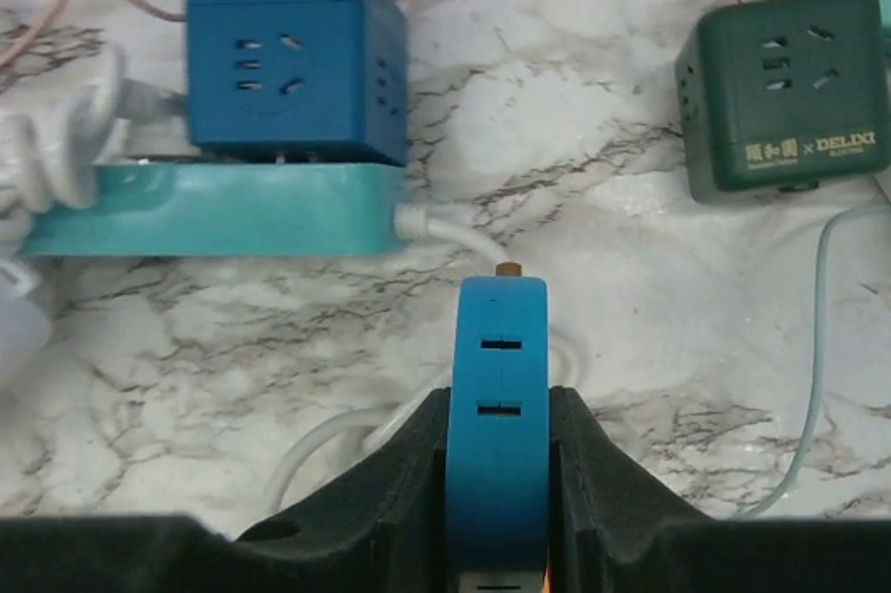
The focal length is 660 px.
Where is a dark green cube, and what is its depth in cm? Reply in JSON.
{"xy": [781, 97], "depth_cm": 20.1}
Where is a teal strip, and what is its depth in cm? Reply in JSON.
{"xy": [211, 211], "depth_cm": 22.1}
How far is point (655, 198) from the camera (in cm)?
26.3
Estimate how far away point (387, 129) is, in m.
0.234
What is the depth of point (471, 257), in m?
0.269
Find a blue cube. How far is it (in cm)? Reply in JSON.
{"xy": [295, 56], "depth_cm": 20.4}
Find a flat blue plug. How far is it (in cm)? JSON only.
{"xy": [498, 366], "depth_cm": 11.1}
